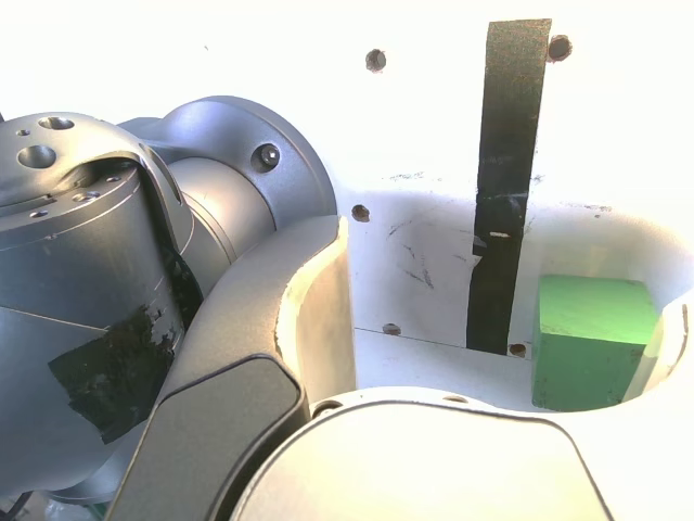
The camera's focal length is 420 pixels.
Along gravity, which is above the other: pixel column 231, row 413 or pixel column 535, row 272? pixel column 231, row 413
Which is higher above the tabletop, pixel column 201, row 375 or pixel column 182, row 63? pixel column 201, row 375
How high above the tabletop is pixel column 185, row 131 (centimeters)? roughly 2.0 cm
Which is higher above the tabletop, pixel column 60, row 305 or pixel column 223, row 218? pixel column 60, row 305
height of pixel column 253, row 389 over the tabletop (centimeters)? roughly 13.6 cm
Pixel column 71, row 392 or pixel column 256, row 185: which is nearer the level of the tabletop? pixel column 256, row 185
